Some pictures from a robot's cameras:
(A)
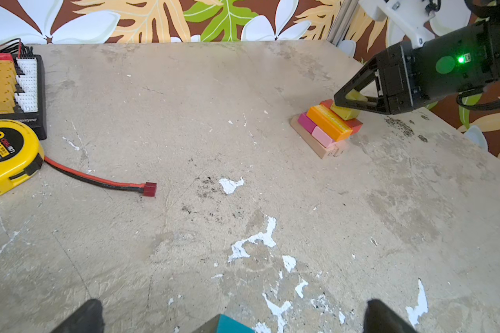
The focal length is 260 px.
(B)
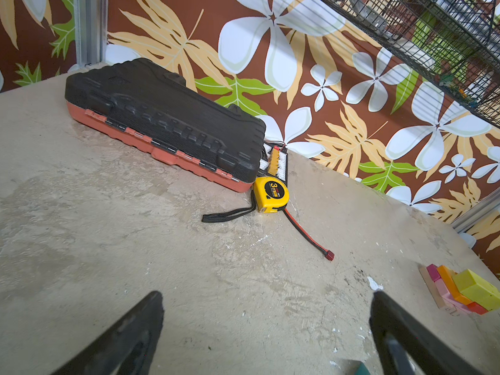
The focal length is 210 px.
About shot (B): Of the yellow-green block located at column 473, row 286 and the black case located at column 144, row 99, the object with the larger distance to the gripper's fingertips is the yellow-green block.
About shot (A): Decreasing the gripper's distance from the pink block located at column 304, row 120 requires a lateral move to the right.
